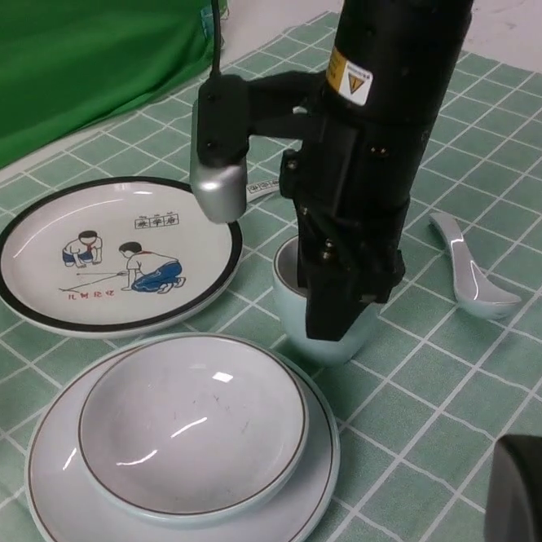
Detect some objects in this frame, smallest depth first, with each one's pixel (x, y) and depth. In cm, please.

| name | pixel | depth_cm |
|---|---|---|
| white bowl | [200, 429] | 45.1 |
| white spoon | [473, 293] | 53.4 |

